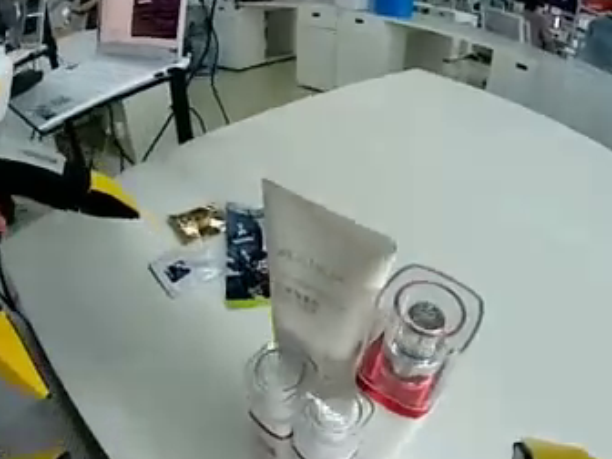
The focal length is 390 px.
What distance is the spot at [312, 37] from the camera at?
Maybe 2.72 meters.
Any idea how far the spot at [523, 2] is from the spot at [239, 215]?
Roughly 4.68 meters in a straight line.
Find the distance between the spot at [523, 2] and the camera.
That's 3.31 meters.
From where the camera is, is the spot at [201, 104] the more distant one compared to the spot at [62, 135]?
yes
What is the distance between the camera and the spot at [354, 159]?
Roughly 0.57 meters.
